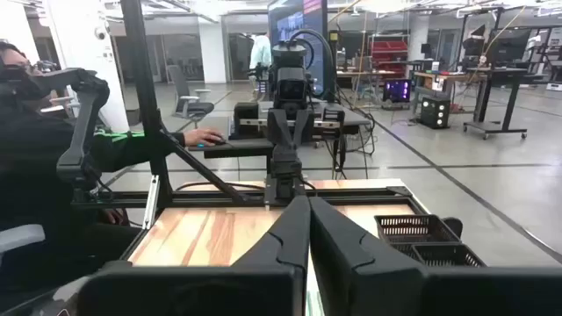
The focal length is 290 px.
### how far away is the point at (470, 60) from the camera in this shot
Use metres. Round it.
4.41 metres or so.

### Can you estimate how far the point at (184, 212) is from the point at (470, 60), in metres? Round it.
That's roughly 5.12 metres.

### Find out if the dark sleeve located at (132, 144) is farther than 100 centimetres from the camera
No

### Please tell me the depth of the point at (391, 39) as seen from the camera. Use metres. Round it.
About 4.90 metres from the camera.

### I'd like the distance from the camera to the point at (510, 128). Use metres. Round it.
Estimated at 4.46 metres.

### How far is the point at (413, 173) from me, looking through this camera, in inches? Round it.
Approximately 122 inches.

